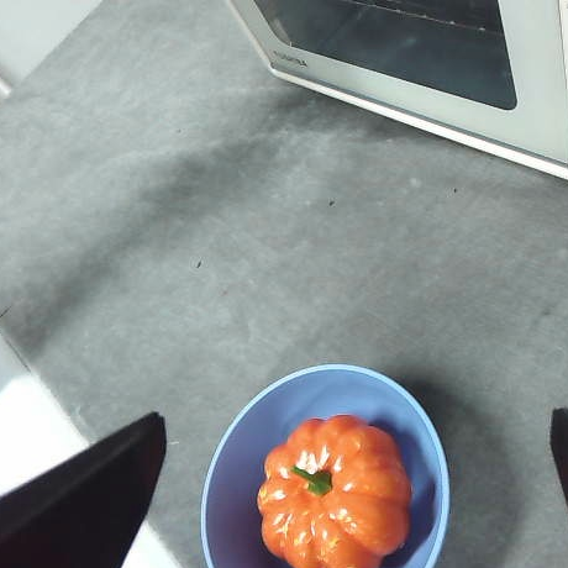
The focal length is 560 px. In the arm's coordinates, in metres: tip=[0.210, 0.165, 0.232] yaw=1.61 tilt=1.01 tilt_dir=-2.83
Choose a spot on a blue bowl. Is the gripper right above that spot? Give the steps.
Blue bowl: at (424, 526)
Going straight down, the gripper lands at: (515, 562)
Offset right in the image ≈ -0.043 m
Offset up in the image ≈ 0.018 m
Image right, in the arm's axes = (cos(yaw), sin(yaw)) = (cos(1.61), sin(1.61)) = (-0.039, 0.999)
Image up, in the arm's axes = (-sin(yaw), cos(yaw)) = (-0.999, -0.039)
Move = offset right · image right + offset up · image up = -0.043 · (-0.039, 0.999) + 0.018 · (-0.999, -0.039) = (-0.016, -0.044) m
New position = tip + move = (0.210, 0.165) + (-0.016, -0.044) = (0.194, 0.121) m
Distance to move = √((-0.016)² + (-0.044)²) = 0.047 m
Lined up (within 0.02 m)? 0.047 ≥ 0.02, so no
